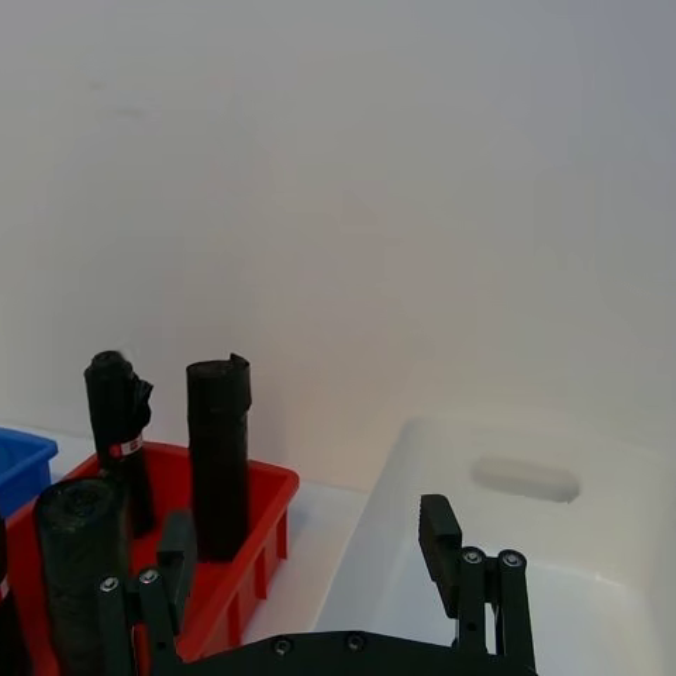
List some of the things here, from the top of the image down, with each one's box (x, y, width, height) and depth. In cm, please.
black cylindrical roll: [84, 352, 71, 185]; 42.5 cm
black cylindrical roll: [187, 355, 65, 206]; 39.7 cm
black cylindrical roll: [34, 476, 96, 200]; 23.1 cm

